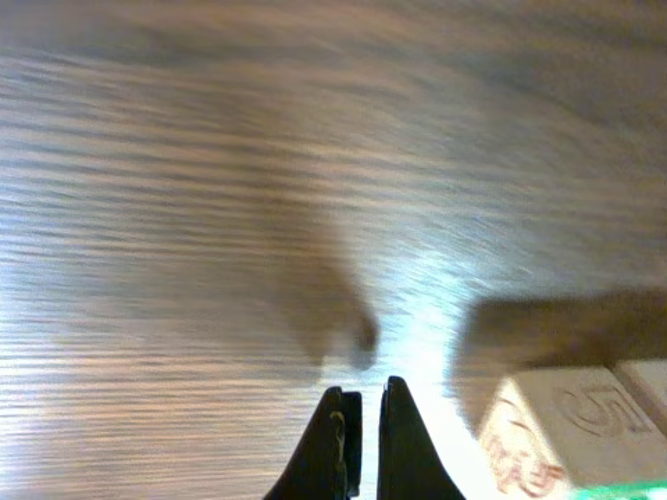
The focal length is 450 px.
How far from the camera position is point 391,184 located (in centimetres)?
7.9

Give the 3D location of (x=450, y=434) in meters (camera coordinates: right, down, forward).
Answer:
(0.032, 0.051, 0.122)

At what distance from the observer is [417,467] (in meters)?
0.065

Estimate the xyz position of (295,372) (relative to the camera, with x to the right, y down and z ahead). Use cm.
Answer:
(-0.8, 2.7, 10.0)

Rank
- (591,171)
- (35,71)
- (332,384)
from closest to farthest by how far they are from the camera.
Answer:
(35,71)
(591,171)
(332,384)

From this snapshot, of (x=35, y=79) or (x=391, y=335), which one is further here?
(x=391, y=335)

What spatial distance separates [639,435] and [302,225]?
93 mm

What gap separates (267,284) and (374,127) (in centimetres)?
3.5

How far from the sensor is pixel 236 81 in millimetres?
67

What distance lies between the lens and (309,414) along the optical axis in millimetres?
109

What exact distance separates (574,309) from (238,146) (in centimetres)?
8.3

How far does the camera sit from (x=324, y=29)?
0.064 m

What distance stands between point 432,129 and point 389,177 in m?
0.011

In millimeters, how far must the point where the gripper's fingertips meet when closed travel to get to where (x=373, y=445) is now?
31

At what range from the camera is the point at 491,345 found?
0.344 ft

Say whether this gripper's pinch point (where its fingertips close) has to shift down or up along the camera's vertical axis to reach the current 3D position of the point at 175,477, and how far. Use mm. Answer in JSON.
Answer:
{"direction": "down", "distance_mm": 23}

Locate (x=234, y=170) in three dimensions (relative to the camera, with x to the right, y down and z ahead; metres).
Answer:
(-0.016, -0.013, 0.074)

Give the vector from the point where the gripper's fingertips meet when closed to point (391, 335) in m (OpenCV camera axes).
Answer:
(0.009, -0.015, 0.004)

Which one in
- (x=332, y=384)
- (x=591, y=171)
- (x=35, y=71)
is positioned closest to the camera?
(x=35, y=71)

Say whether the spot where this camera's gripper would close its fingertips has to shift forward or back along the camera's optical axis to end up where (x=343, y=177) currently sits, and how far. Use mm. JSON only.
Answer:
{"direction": "back", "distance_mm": 18}

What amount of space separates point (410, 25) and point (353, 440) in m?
0.078

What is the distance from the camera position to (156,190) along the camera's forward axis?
0.242ft

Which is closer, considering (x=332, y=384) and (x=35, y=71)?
(x=35, y=71)

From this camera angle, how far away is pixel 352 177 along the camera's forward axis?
77mm

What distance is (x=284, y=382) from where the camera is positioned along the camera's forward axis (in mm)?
101

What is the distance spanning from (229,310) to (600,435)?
0.088m
